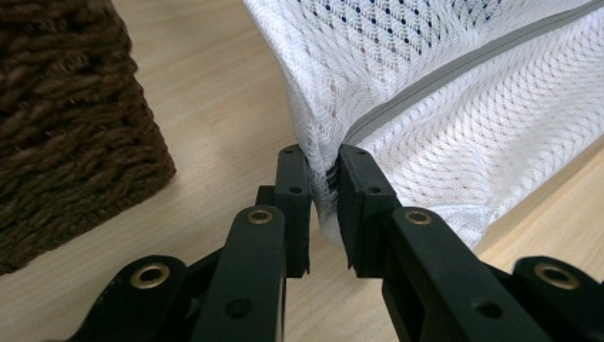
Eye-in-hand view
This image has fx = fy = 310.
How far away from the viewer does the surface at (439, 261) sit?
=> Its depth is about 60 mm.
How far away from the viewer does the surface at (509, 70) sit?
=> Its depth is about 173 mm.
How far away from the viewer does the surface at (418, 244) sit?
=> Its depth is about 65 mm.
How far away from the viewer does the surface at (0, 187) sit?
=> Its depth is about 82 mm.
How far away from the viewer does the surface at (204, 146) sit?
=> Its depth is about 152 mm.
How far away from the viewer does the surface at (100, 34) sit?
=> Its depth is about 63 mm.
